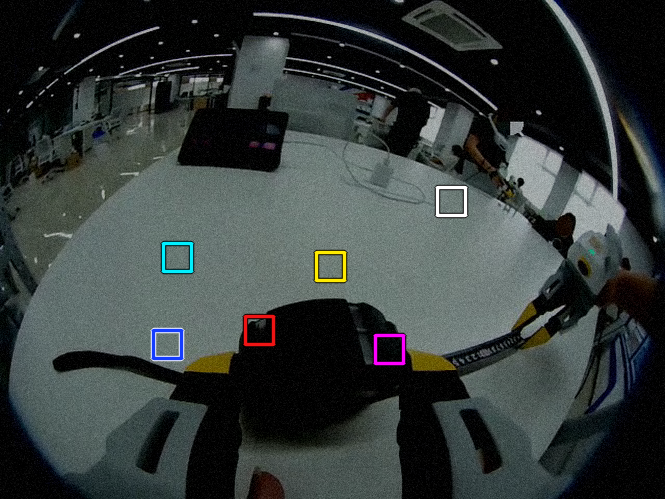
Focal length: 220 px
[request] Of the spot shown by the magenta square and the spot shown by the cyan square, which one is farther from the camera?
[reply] the spot shown by the cyan square
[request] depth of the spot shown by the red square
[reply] ~8.9 centimetres
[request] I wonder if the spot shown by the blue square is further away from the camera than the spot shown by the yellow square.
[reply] no
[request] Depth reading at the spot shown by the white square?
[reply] ~63.1 centimetres
